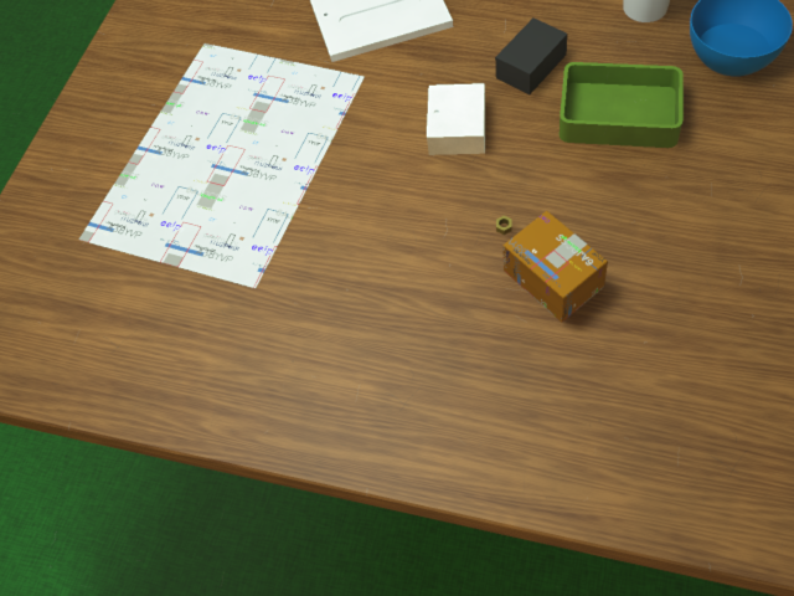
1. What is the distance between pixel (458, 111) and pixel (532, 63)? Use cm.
10
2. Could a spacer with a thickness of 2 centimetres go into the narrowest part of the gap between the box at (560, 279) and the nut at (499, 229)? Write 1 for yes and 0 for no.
1
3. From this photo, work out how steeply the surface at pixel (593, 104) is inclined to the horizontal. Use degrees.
0
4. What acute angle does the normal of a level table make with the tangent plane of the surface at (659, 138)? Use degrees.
0
